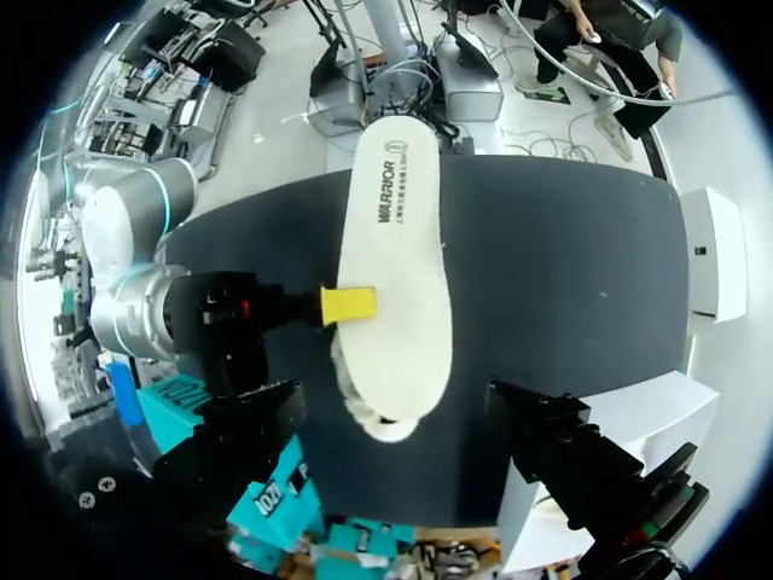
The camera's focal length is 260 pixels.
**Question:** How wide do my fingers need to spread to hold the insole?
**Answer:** About 75mm.

